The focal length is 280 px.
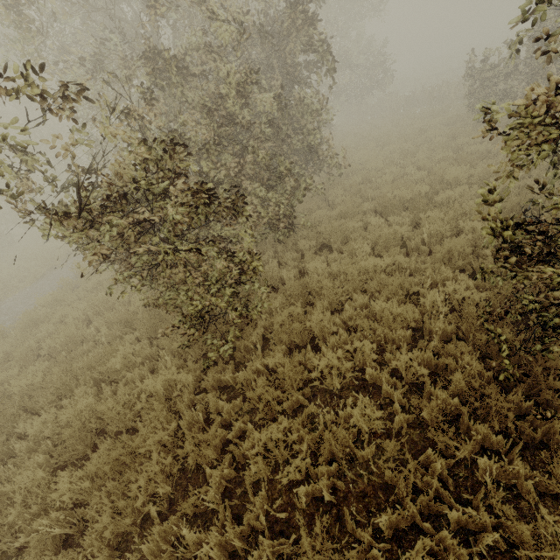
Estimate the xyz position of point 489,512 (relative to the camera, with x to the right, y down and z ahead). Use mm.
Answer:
(2051, 2274, 2740)

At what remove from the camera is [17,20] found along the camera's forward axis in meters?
6.25

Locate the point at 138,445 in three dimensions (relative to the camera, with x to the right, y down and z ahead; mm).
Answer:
(-1907, 2238, 3779)

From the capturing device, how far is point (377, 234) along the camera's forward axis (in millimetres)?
6797

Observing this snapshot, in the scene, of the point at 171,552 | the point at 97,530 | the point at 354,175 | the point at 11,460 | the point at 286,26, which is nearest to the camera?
the point at 171,552

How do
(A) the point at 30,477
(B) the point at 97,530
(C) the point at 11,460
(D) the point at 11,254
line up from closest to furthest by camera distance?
1. (B) the point at 97,530
2. (A) the point at 30,477
3. (C) the point at 11,460
4. (D) the point at 11,254

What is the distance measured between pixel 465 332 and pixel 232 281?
11.7 feet

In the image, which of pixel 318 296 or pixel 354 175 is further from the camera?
pixel 354 175

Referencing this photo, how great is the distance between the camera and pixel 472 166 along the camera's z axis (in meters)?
9.09

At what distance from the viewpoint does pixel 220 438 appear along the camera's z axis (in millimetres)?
3844

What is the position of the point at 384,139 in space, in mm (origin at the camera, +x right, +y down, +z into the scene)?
(5511, -7402, 14758)

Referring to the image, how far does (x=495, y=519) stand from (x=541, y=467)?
3.00 ft

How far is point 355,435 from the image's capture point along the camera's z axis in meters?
3.59

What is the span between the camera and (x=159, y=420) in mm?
4117

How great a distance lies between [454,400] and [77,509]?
4.78 m

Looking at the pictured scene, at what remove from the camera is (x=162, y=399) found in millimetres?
4363

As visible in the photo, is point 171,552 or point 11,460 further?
point 11,460

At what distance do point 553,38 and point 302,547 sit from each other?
443 centimetres

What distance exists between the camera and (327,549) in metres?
2.73

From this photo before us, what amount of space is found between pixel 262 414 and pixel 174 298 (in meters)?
2.11

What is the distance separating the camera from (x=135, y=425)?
441cm

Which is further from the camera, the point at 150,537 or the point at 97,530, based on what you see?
the point at 97,530
